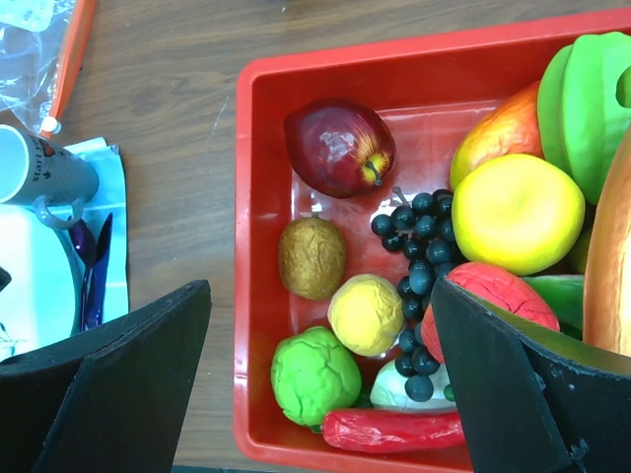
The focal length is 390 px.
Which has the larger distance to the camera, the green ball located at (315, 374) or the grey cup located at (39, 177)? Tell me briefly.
It's the grey cup.
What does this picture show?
A gripper is over a tray of what look like toy fruits and vegetables on a wooden table, with a mug and some other tableware off to the left.
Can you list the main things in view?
A tray, an apple, a bunch of grapes, yellow fruits, a brown oval fruit, a green round vegetable, a red pepper, a mug, dark utensils and a plastic bag.
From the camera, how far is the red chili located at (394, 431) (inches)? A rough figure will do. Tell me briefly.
Around 10 in.
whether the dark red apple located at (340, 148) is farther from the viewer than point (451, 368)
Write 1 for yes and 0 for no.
1
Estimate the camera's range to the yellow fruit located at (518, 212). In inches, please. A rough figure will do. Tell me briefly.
Maybe 9 in.
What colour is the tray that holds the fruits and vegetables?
Red
